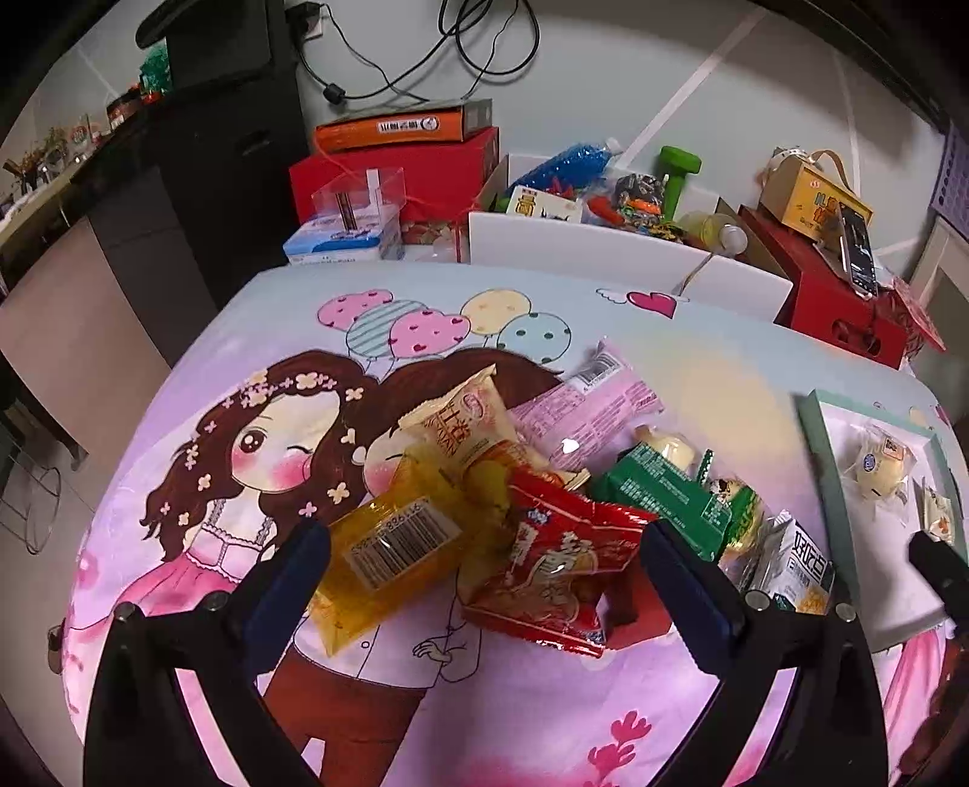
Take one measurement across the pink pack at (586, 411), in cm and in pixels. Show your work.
Physical size ~ 4.6 cm
Edges: (563, 381), (610, 442)
Size in the image = sqrt((610 - 563)**2 + (442 - 381)**2) = 77 px
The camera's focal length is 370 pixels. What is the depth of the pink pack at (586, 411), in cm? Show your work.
Distance = focal length * physical size / size in the image = 370 * 4.6 / 77 = 22.1 cm
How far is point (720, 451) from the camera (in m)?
0.229
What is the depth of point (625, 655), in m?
0.156
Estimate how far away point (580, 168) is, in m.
0.485
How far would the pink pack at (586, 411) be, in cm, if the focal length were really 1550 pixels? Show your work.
Distance = focal length * physical size / size in the image = 1550 * 4.6 / 77 = 92.6 cm
